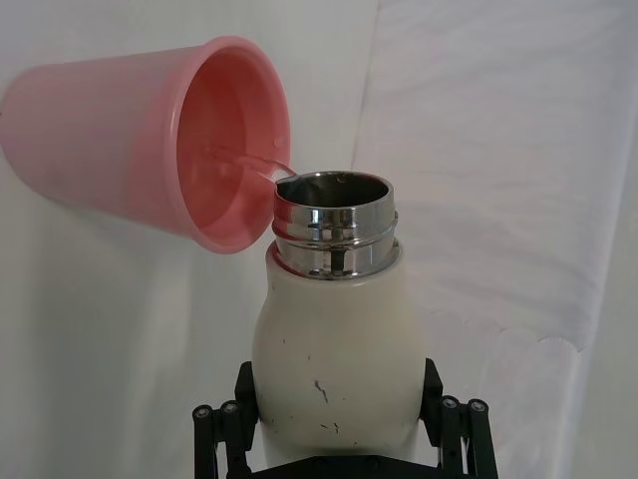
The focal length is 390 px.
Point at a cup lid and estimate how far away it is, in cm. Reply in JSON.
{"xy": [150, 140], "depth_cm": 10.5}
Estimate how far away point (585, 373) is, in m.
0.43
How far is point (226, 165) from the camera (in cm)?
16.7
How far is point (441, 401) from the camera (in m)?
0.15
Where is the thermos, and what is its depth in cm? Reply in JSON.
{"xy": [332, 338], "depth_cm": 12.9}
